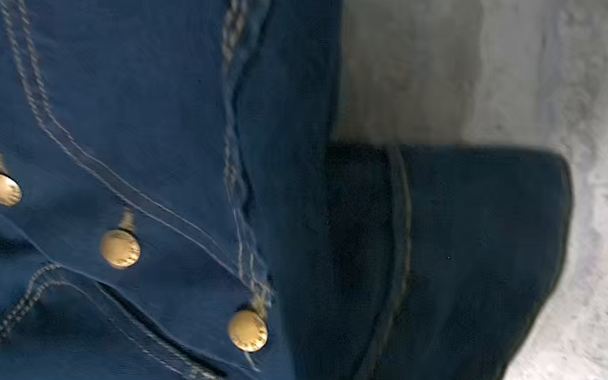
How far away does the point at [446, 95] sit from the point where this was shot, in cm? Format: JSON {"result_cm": 16.0}
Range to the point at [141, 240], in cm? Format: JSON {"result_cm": 18.8}
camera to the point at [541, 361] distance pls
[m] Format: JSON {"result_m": 0.157}
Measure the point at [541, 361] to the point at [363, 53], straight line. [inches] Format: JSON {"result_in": 4.9}
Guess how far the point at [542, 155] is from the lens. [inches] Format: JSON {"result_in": 5.9}
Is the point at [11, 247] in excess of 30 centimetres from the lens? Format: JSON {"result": false}
